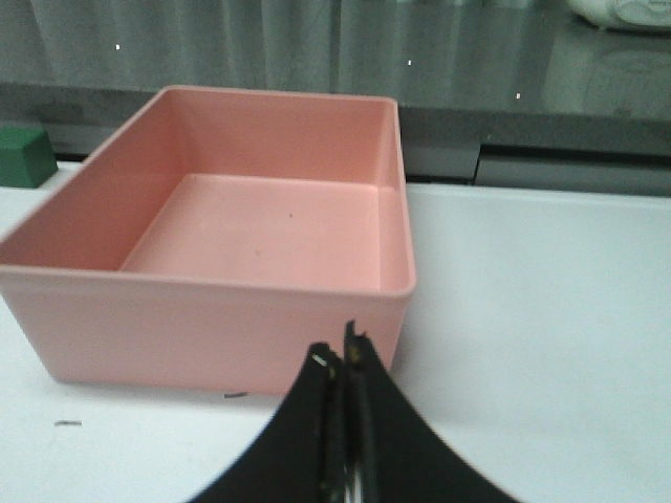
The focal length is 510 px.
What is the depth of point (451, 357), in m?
0.37
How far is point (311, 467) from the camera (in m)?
0.07
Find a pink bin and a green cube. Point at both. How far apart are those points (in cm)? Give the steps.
Pink bin: pixel (217, 241), depth ~ 47.8 cm
Green cube: pixel (26, 154), depth ~ 53.4 cm
Gap across the image ~ 22.5 cm
Depth gap = 53.4 - 47.8 = 5.6 cm
Distance = sqrt(gap across the image**2 + depth gap**2) = sqrt(22.5**2 + 5.6**2) = 23.2 cm
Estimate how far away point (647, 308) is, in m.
0.43
